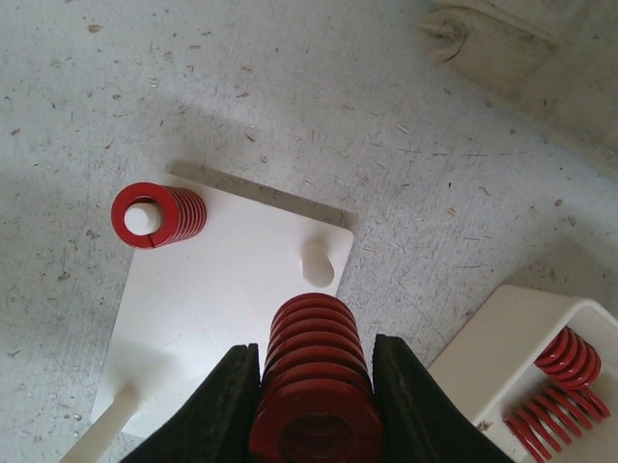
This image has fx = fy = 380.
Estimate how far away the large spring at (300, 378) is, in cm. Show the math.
True size ≈ 2.5 cm
Opposite edges: (263, 378), (369, 378)
Size in the image = 369 − 263 = 106 px
Depth = focal length × true size ÷ size in the image = 380 × 2.5 ÷ 106 = 9.0 cm
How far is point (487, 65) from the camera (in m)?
0.207
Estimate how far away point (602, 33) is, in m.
0.205
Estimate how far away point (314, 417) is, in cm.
8.7
